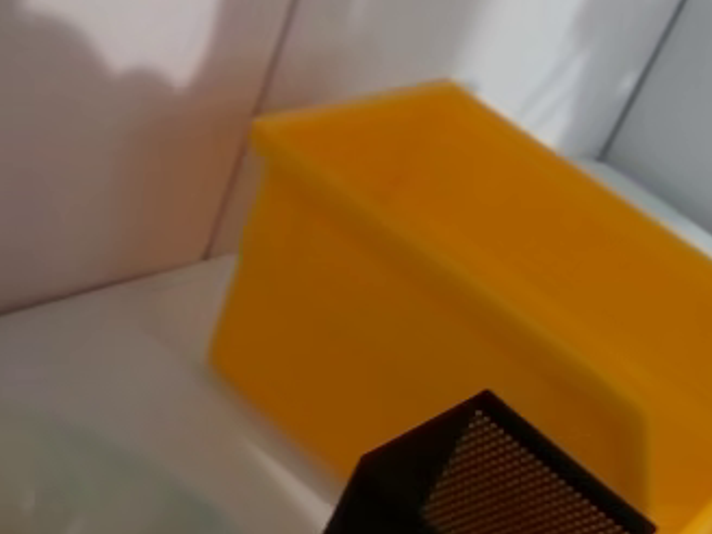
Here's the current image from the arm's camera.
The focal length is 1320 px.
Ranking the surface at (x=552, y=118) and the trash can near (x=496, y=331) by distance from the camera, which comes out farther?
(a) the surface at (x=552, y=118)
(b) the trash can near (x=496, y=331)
a
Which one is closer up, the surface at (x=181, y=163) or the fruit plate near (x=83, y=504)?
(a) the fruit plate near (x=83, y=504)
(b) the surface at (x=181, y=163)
a
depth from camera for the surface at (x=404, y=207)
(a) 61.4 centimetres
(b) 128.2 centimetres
a
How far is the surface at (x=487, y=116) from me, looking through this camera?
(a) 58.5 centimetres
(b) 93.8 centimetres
a
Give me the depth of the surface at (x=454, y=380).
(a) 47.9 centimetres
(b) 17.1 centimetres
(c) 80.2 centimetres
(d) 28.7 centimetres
a
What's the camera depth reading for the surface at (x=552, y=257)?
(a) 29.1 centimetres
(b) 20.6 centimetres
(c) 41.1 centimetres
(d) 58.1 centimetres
d
